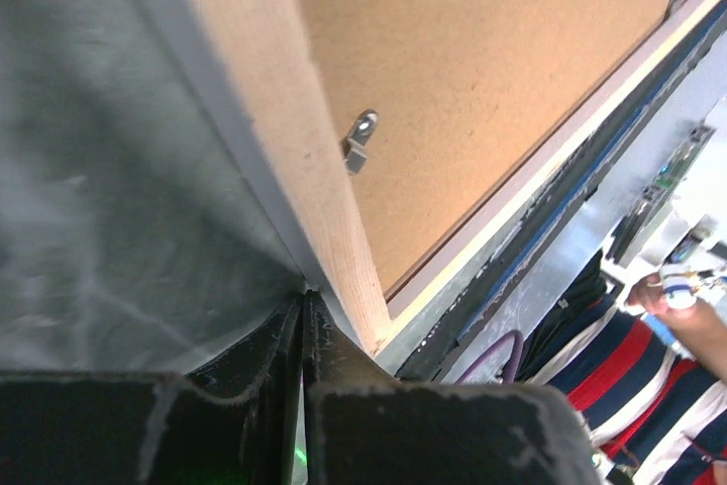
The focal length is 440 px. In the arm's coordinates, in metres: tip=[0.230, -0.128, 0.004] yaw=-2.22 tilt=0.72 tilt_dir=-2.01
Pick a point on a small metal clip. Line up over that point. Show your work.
Small metal clip: at (364, 126)
Where the gripper would land: (300, 294)
Error right in the image ≈ 0.022 m
Error up in the image ≈ 0.057 m
Image right, in the arm's axes = (cos(yaw), sin(yaw)) = (cos(-2.22), sin(-2.22)) = (-0.605, -0.797)
Image up, in the arm's axes = (-sin(yaw), cos(yaw)) = (0.797, -0.605)
Move = error right × image right + error up × image up = 0.022 × (-0.605, -0.797) + 0.057 × (0.797, -0.605) = (0.032, -0.052) m
Target = tip + move = (0.230, -0.128) + (0.032, -0.052) = (0.262, -0.180) m
Length of the move = √(0.032² + (-0.052)²) = 0.061 m
Already lined up (within 0.02 m)? 0.061 ≥ 0.02, so no
